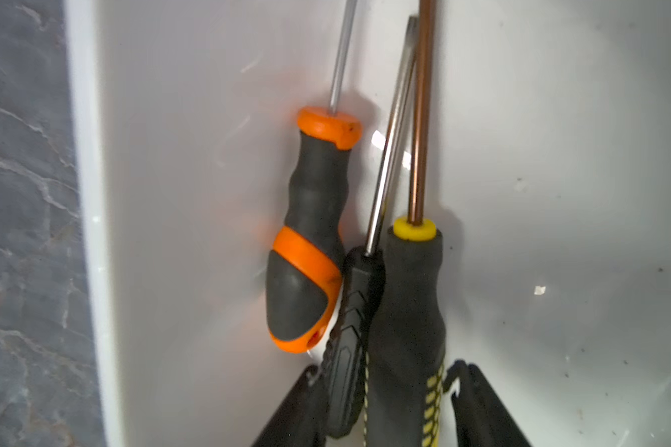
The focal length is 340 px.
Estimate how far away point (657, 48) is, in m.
0.107
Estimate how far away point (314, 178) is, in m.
0.105
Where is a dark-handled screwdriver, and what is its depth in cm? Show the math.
Location: (363, 274)
Edge pixels: (332, 436), (411, 16)
Size in pixels = sqrt((411 - 332)^2 + (436 - 16)^2) = 427 px
Physical size: about 13.6 cm
Depth = focal length * physical size / size in pixels = 340 * 13.6 / 427 = 10.8 cm
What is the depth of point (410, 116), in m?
0.113
